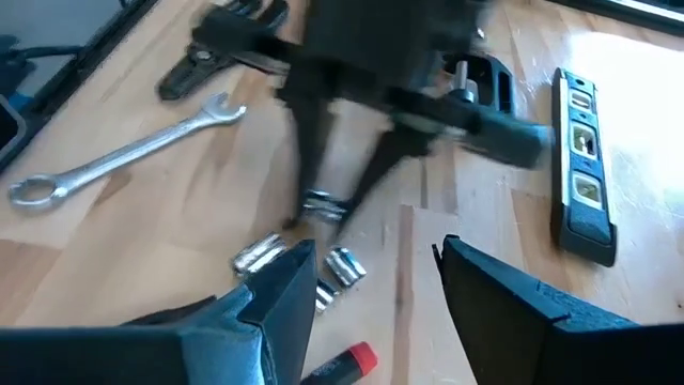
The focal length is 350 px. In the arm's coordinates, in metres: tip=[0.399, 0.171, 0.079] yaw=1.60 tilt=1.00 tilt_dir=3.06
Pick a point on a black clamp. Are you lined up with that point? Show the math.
Black clamp: pixel (482, 79)
Going straight down, the gripper lands at: (339, 328)
Error right in the picture ≈ 0.118 m
Error up in the picture ≈ 0.208 m
Picture right, in the arm's axes = (cos(yaw), sin(yaw)) = (cos(1.60), sin(1.60)) = (-0.029, 1.000)
Picture up, in the arm's axes = (-sin(yaw), cos(yaw)) = (-1.000, -0.029)
Move = error right × picture right + error up × picture up = 0.118 × (-0.029, 1.000) + 0.208 × (-1.000, -0.029) = (-0.211, 0.112) m
New position = tip + move = (0.399, 0.171) + (-0.211, 0.112) = (0.188, 0.283) m
Distance to move = √((-0.211)² + 0.112²) = 0.239 m
Lined up (within 0.02 m)? 0.239 ≥ 0.02, so no
